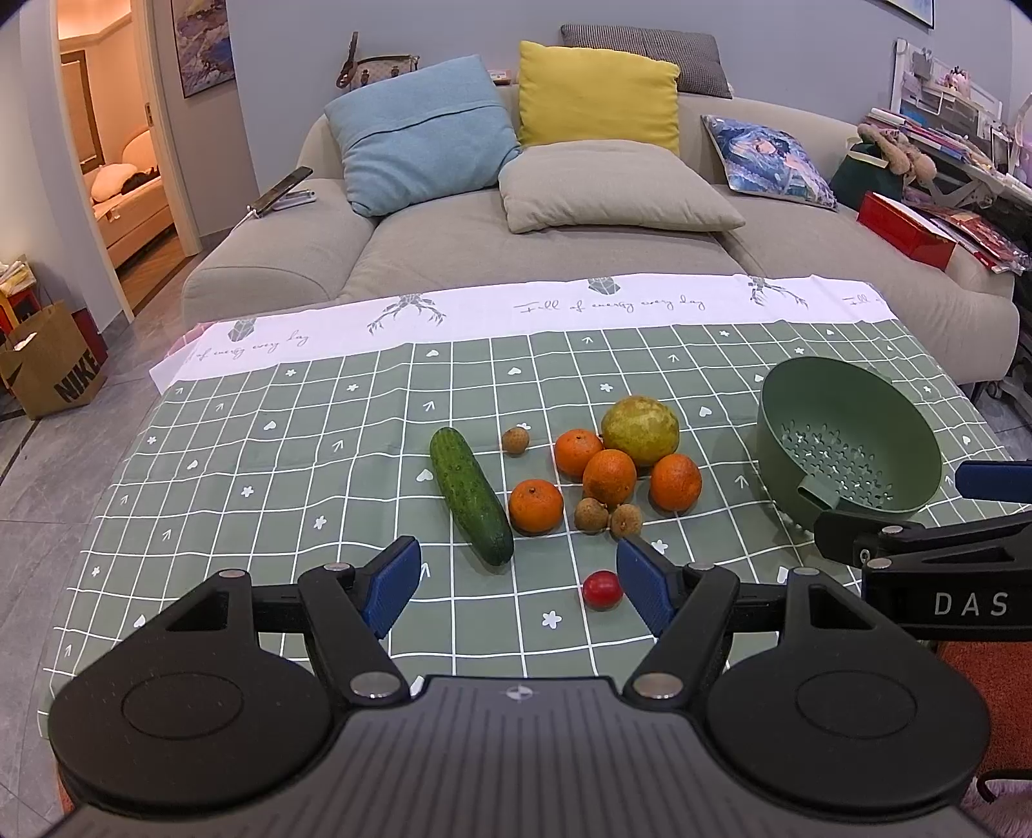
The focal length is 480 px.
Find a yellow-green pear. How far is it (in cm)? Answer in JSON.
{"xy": [640, 431], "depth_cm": 39.4}
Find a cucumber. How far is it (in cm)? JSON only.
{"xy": [470, 496], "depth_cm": 37.3}
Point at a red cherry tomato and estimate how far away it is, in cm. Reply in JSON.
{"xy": [602, 589], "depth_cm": 32.4}
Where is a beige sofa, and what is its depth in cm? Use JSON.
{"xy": [580, 245], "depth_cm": 78.6}
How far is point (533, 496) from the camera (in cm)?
37.2
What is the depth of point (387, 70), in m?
1.074
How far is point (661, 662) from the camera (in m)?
0.065
